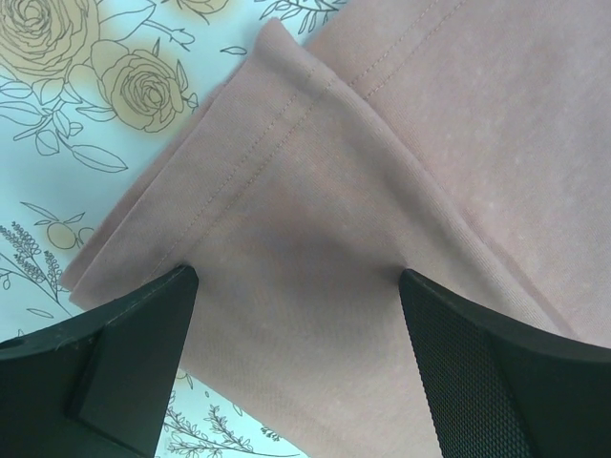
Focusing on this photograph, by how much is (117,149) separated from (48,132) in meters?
0.026

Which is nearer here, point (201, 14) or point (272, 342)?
point (201, 14)

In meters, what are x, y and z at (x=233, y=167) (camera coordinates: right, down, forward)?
(-0.024, -0.024, 0.138)

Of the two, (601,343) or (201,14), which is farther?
(601,343)

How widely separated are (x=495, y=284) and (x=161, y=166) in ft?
0.464

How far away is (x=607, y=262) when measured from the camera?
151mm

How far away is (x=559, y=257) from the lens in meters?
0.150

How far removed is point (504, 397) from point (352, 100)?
0.098m

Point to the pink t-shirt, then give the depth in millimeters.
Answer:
[315, 191], 141 millimeters

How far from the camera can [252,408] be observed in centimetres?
17.6

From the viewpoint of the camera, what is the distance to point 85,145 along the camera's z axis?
0.136 m

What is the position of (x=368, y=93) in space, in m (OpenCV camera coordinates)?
(0.024, -0.048, 0.127)

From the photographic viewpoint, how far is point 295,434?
0.597 ft

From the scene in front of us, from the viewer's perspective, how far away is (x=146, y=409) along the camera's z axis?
10.5 cm

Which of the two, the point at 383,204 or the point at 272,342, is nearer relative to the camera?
the point at 383,204

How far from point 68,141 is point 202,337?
93mm

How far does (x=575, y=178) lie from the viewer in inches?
5.48

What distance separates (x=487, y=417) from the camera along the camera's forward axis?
0.262 ft
